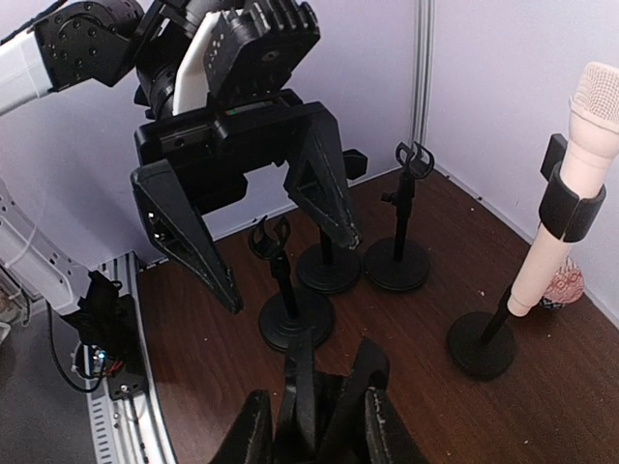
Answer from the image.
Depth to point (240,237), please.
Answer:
~0.631 meters.
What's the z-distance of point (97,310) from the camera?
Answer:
~0.365 meters.
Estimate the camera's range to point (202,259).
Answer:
~0.141 meters.
